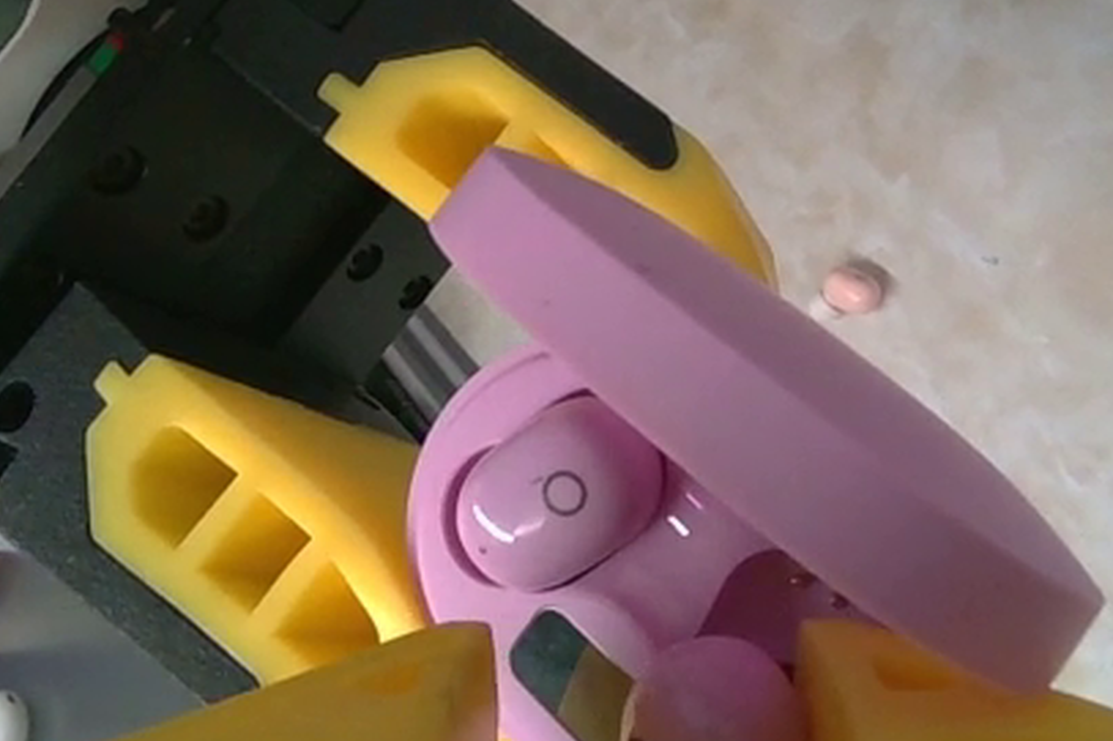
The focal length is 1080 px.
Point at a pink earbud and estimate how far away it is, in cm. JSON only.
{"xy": [567, 490], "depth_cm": 9.8}
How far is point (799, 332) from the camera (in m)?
0.085
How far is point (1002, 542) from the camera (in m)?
0.069
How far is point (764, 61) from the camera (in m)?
0.434
